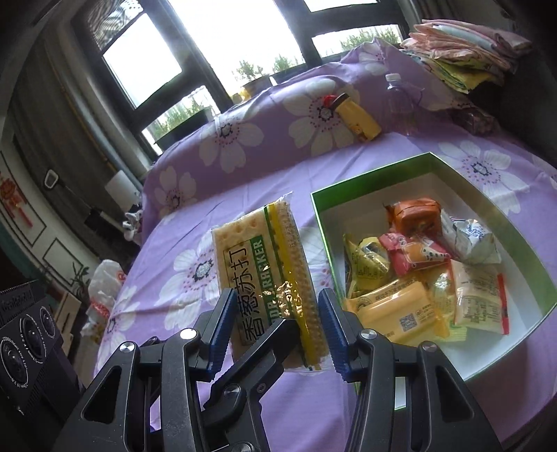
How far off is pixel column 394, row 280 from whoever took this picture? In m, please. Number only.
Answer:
0.180
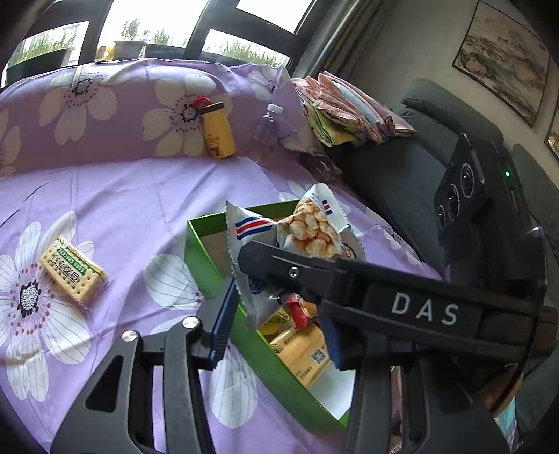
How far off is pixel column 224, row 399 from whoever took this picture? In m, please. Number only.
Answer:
0.156
